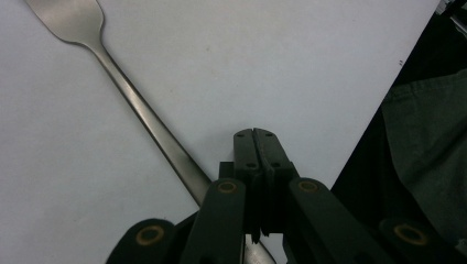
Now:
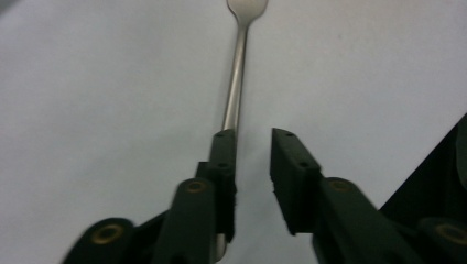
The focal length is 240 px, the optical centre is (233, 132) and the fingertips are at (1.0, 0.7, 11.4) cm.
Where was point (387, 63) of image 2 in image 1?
[273, 73]
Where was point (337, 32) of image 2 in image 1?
[204, 44]
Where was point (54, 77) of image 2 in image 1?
out of view
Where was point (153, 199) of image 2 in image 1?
out of view
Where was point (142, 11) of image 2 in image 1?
out of view
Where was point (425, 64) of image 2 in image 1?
[319, 68]
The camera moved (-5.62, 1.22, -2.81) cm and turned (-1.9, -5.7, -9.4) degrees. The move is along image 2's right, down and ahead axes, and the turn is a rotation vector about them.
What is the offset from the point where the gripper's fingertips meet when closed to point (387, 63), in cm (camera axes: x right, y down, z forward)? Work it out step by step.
Same point in image 1: (273, 73)
Lens distortion: small
With the camera's turn undone = (273, 73) rotated by (1.9, 5.7, 9.4) degrees = (309, 73)
Shift in x = 309 - 387 = -78 px
Pixels from centre = 309 - 233 = 76 px
Depth = (focal length · move right - pixels from centre · move ahead) / shift = (240 · (-5.62) - 76 · (-2.81)) / (-78) = (-1348.8 - (-213.56)) / (-78) = -1135.24 / (-78) = 14.6 cm
Right of the camera ≈ 9.5 cm
Down from the camera ≈ -4.3 cm
Offset = (right, down, depth) - fingertips = (9.5, -4.3, 14.6) - (1.0, 0.7, 11.4) = (8.5, -5.0, 3.2) cm
Between the fingers? no
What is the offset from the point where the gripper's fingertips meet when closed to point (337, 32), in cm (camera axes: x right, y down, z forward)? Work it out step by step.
Same point in image 1: (204, 44)
Lens distortion: small
With the camera's turn undone = (204, 44) rotated by (1.9, 5.7, 9.4) degrees = (243, 34)
Shift in x = 243 - 337 = -94 px
Pixels from centre = 243 - 233 = 10 px
Depth = (focal length · move right - pixels from centre · move ahead) / shift = (240 · (-5.62) - 10 · (-2.81)) / (-94) = (-1348.8 - (-28.1)) / (-94) = -1320.7 / (-94) = 14.1 cm
Right of the camera = (x - centre x) · depth / focal length = (337 - 233) · 14.1 / 240 = 6.1 cm
Down from the camera = (y - centre y) · depth / focal length = (32 - 132) · 14.1 / 240 = -5.9 cm
Offset = (right, down, depth) - fingertips = (6.1, -5.9, 14.1) - (1.0, 0.7, 11.4) = (5.1, -6.6, 2.7) cm
Between the fingers? no
